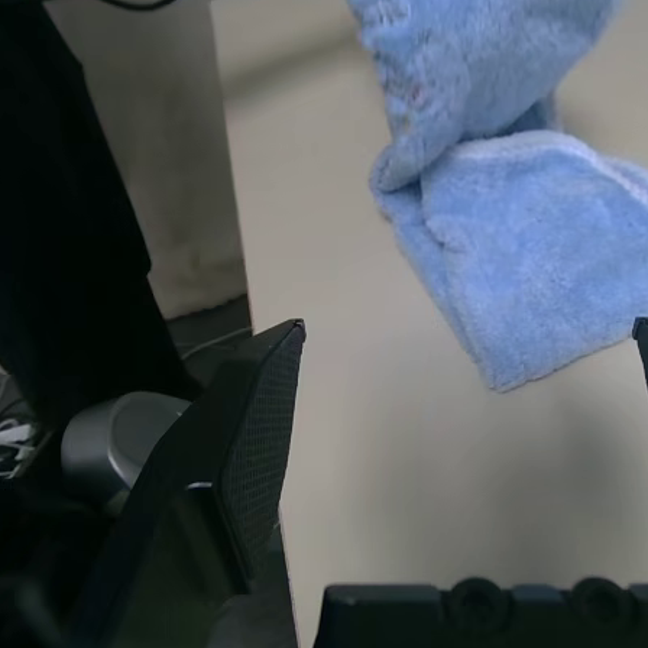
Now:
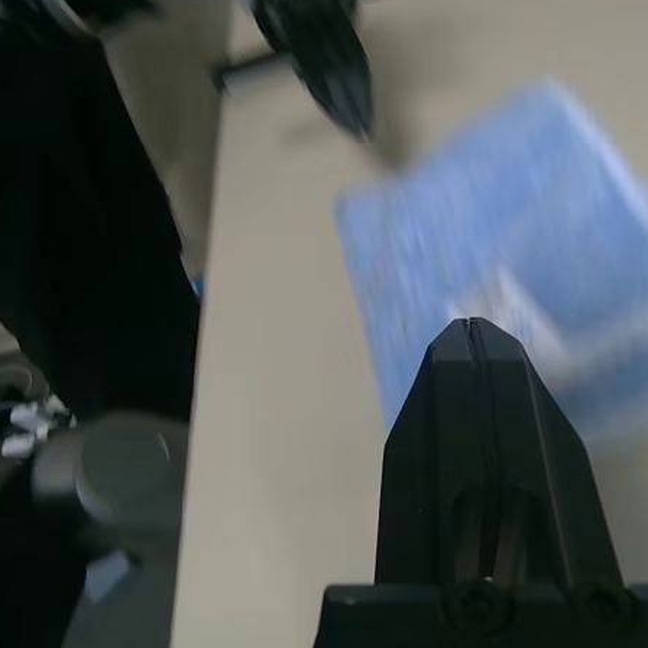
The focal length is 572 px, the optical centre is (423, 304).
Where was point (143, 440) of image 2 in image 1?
[160, 415]
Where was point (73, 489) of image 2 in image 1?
[105, 458]
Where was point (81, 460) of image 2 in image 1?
[106, 432]
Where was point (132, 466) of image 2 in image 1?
[152, 438]
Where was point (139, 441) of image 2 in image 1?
[156, 416]
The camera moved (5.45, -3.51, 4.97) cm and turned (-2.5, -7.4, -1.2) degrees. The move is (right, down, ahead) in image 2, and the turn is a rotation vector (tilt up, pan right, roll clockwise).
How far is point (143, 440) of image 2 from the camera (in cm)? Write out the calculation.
In image 1: (160, 415)
Lens distortion: small
Without the rotation = (160, 415) rotated by (2.5, 7.4, 1.2) degrees = (245, 380)
Disparity in x = 245 - 143 = 102 px
Pixels from centre = 245 - 423 = -178 px
Depth = (focal length · move right - pixels from centre · move ahead) / disparity = (572 · 5.45 - (-178) · 4.97) / 102 = (3117.4 - (-884.66)) / 102 = 4002.06 / 102 = 39.2 cm
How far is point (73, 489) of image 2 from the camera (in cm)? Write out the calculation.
In image 1: (105, 458)
Lens distortion: small
Without the rotation = (105, 458) rotated by (2.5, 7.4, 1.2) degrees = (196, 418)
Disparity in x = 196 - 73 = 123 px
Pixels from centre = 196 - 423 = -227 px
Depth = (focal length · move right - pixels from centre · move ahead) / disparity = (572 · 5.45 - (-227) · 4.97) / 123 = (3117.4 - (-1128.19)) / 123 = 4245.59 / 123 = 34.5 cm
